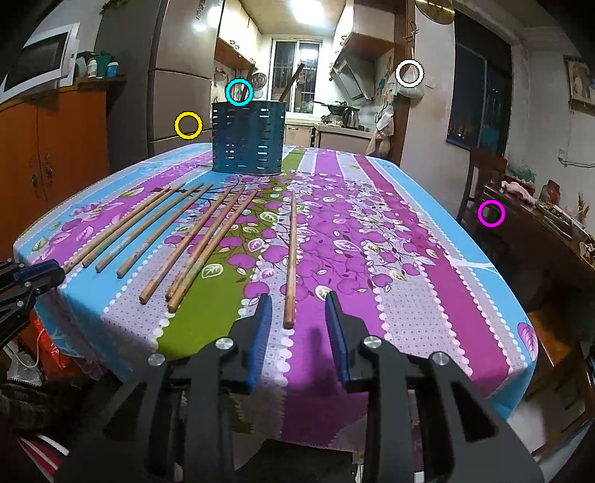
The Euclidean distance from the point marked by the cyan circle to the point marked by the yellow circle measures 256 centimetres.
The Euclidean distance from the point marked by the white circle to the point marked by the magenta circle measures 103 centimetres.
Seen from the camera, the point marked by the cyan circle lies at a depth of 288 centimetres.
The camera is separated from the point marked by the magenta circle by 86 centimetres.
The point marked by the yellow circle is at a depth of 102 centimetres.
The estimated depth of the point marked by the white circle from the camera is 106 centimetres.
